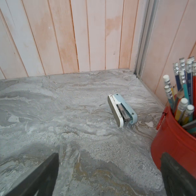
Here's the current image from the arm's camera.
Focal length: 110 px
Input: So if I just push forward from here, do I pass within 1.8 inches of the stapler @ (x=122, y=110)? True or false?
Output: False.
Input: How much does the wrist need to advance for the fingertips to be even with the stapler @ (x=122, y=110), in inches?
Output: 7.2
